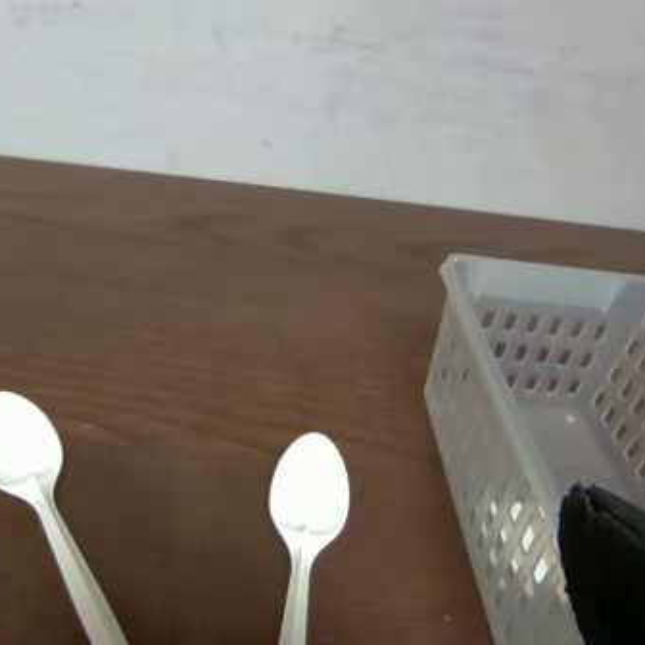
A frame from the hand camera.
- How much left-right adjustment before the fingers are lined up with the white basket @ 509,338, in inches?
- right 5.6 inches
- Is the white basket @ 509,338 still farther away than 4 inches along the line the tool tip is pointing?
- yep
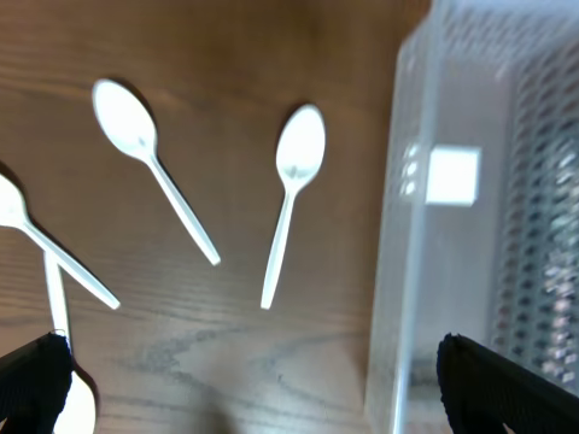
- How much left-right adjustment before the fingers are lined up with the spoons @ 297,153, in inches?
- right 1.5 inches
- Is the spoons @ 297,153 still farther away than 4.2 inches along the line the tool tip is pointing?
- yep
